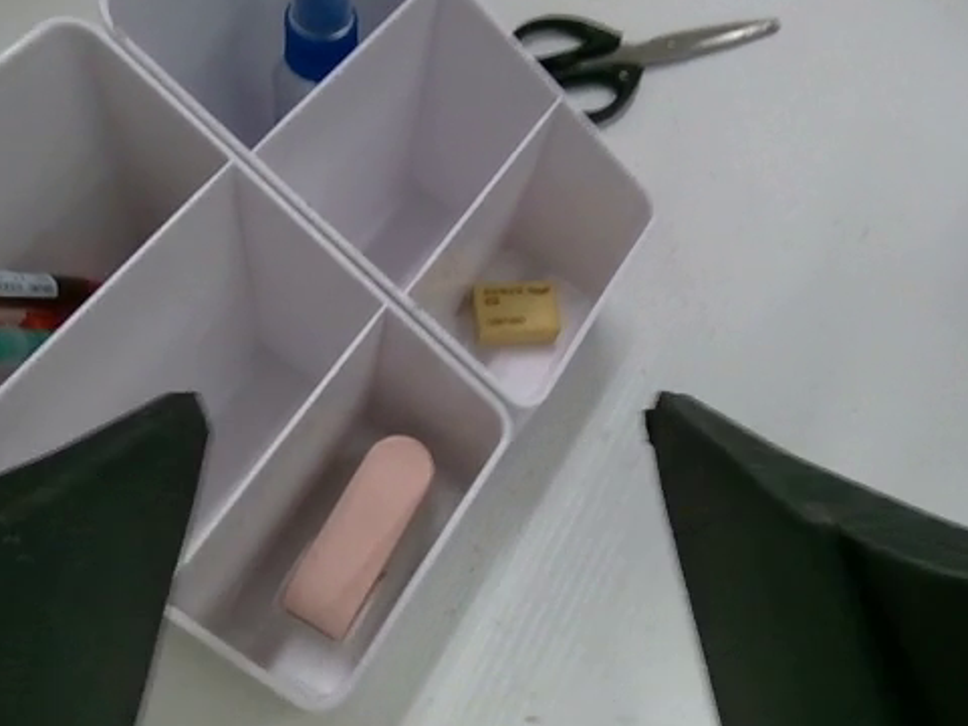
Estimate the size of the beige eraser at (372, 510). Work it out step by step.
Real size ≈ 6.1 cm
Endpoints: (308, 622), (413, 440)
Apparent size = √((413 − 308)² + (622 − 440)²) = 210 px
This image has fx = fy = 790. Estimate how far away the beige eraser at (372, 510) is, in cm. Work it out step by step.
Depth = focal length × real size ÷ apparent size = 790 × 6.1 ÷ 210 = 22.9 cm
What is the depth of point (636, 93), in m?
0.39
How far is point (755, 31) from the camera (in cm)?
41.7
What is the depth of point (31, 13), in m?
0.36
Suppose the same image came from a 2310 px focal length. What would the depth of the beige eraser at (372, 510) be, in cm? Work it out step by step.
Depth = focal length × real size ÷ apparent size = 2310 × 6.1 ÷ 210 = 67.1 cm
